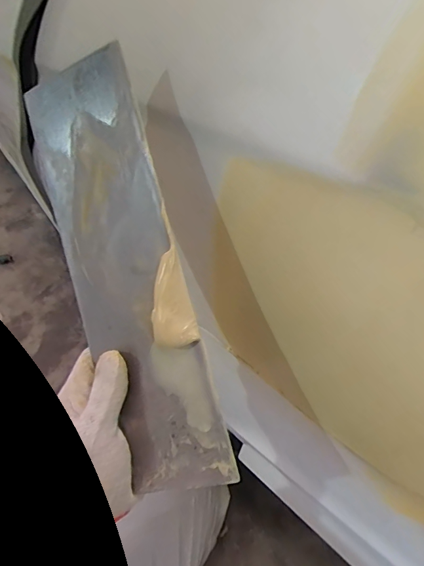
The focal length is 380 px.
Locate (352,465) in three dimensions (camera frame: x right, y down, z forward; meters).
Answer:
(0.125, 0.163, 0.342)

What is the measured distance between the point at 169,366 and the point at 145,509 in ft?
1.308

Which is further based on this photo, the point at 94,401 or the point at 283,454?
the point at 283,454

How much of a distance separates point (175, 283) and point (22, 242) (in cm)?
155.8

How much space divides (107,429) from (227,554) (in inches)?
28.27

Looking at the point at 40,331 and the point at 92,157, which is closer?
the point at 92,157

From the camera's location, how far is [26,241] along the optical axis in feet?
5.305

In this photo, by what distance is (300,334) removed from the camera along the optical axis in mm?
278

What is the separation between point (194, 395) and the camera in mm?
284

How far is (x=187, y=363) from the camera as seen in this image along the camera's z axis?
0.927 feet

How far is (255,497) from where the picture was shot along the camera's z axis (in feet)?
2.868

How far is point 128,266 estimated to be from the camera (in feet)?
0.976

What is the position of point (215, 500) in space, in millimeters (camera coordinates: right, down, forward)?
(6, 384, 681)

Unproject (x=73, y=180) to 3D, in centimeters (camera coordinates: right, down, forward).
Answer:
(-11.4, -8.5, 31.3)

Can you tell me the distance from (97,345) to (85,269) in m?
0.064

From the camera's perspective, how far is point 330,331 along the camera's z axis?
265 mm

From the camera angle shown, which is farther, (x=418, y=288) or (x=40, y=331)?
(x=40, y=331)

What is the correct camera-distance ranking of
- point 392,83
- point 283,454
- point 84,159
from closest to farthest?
point 392,83 → point 84,159 → point 283,454

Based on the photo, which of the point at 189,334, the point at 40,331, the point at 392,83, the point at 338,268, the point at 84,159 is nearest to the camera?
the point at 392,83

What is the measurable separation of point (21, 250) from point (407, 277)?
1647mm

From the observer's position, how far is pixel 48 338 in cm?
124.8

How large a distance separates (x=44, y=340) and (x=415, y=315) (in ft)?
4.038

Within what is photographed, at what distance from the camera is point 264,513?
0.848 m
